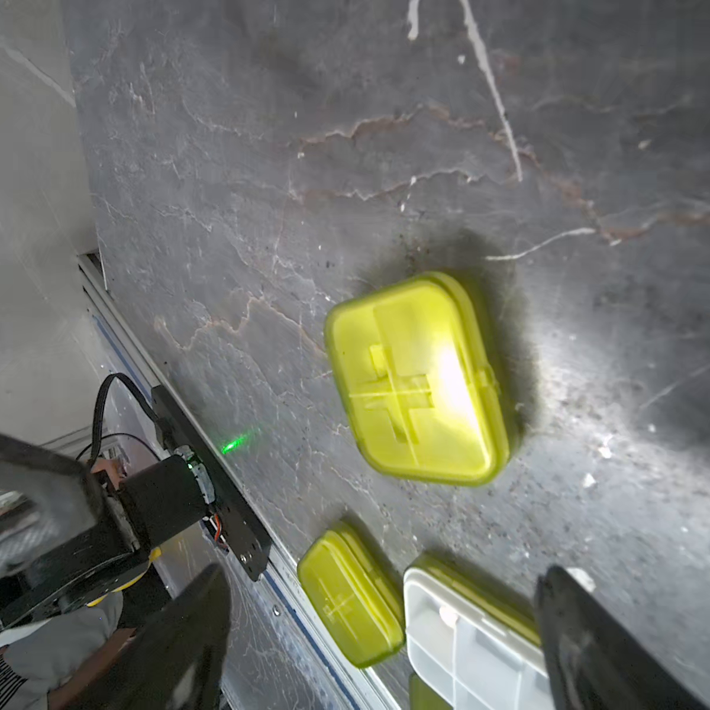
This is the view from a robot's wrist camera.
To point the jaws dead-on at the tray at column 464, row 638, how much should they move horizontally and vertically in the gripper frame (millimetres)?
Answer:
31 millimetres to the right / 89 millimetres down
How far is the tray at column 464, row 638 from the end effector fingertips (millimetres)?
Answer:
approx 102 millimetres
